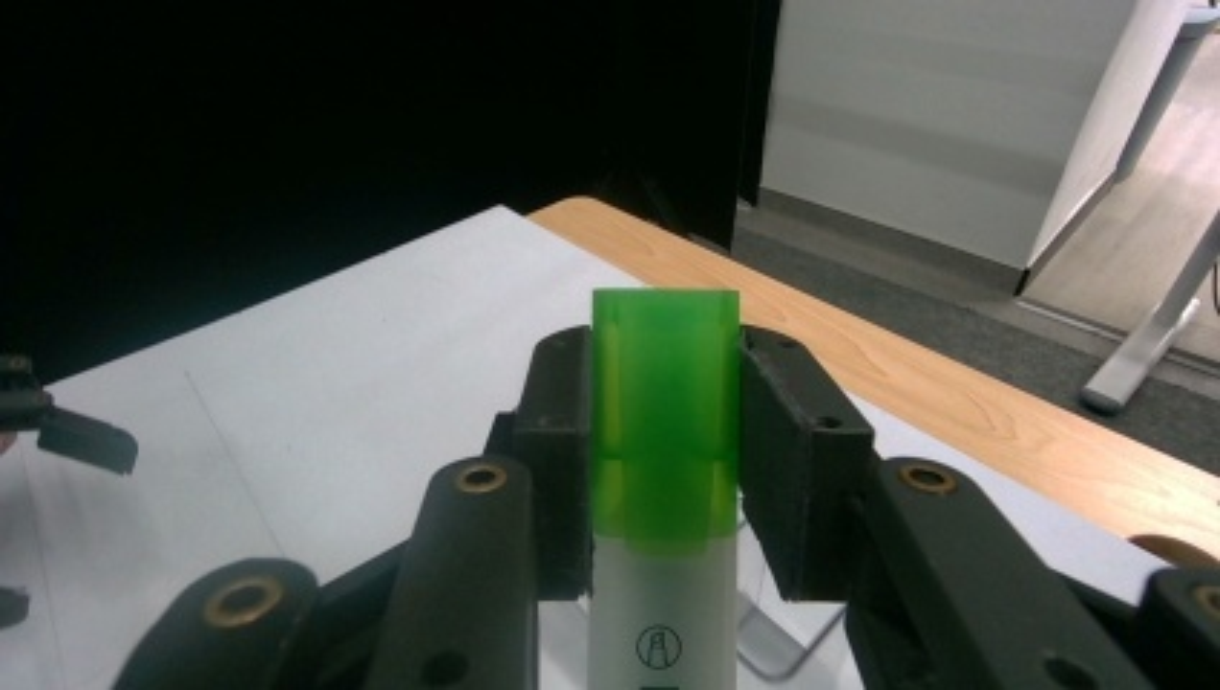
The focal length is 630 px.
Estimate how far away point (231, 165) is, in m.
0.815
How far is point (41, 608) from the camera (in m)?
0.292
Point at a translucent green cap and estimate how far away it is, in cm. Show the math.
Pixel: (666, 360)
Edges: (666, 291), (666, 550)
Apparent size = 550 - 291 = 259 px
Real size ~ 3.8 cm
Depth = focal length * real size / apparent size = 630 * 3.8 / 259 = 9.2 cm
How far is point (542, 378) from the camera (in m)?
0.087
